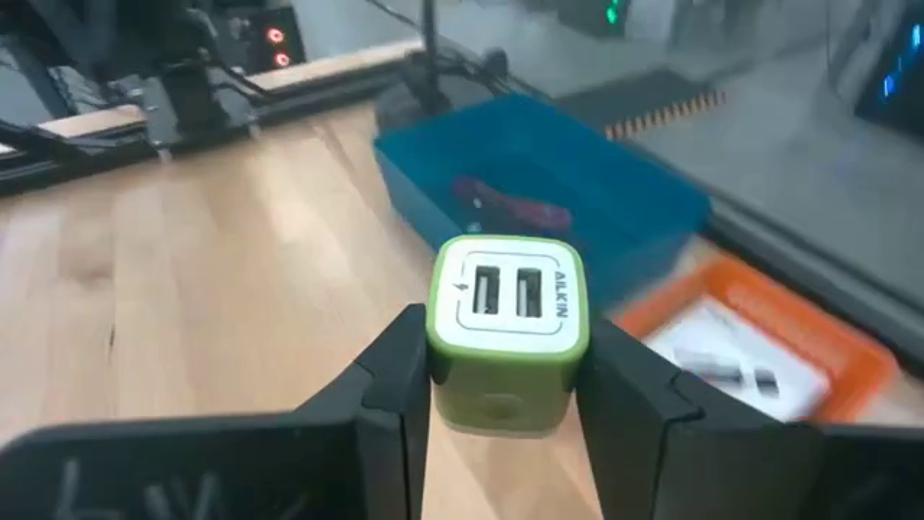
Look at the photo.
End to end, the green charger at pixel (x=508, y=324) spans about 1.8 inches.
